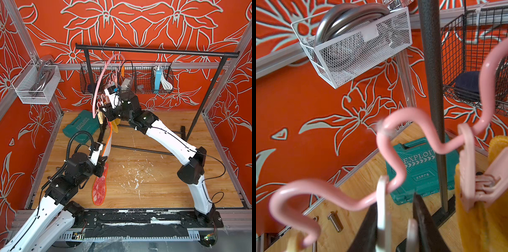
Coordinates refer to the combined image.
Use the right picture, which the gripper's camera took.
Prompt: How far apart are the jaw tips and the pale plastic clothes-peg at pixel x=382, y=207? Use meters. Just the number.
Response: 0.021

